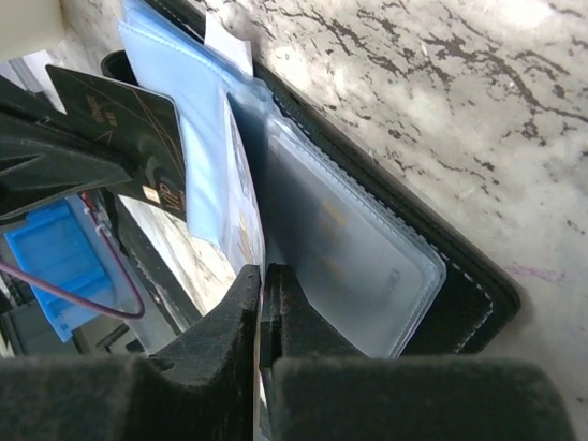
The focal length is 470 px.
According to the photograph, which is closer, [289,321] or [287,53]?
[289,321]

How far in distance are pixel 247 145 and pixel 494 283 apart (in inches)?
3.23

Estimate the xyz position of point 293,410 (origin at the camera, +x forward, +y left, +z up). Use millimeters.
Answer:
(32, 0, -13)

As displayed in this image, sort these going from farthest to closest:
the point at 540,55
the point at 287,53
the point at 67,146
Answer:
the point at 67,146, the point at 287,53, the point at 540,55

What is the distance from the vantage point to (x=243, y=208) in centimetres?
15.6

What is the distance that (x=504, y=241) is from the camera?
0.086m

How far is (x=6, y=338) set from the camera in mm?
2176

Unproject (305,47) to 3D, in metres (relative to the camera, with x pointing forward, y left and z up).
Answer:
(0.109, -0.003, 0.041)

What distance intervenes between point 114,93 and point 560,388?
0.551ft

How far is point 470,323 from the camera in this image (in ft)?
0.321

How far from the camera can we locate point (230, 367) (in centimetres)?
6.9

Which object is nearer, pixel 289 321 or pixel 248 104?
pixel 289 321

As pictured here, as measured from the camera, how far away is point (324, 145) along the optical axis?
11.6 centimetres

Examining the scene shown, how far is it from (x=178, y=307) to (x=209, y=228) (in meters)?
0.221

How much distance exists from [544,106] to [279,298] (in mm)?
68

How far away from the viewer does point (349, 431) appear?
31mm

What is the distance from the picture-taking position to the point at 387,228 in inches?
4.17

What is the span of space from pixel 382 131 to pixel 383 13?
0.024 m

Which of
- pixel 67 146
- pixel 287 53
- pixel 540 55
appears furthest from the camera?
pixel 67 146

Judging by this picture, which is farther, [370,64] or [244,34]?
[244,34]

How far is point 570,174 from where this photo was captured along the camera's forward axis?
71 mm

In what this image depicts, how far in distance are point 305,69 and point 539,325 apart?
7.5cm

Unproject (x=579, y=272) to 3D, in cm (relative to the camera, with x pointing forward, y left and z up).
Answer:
(7.7, -4.7, -0.8)
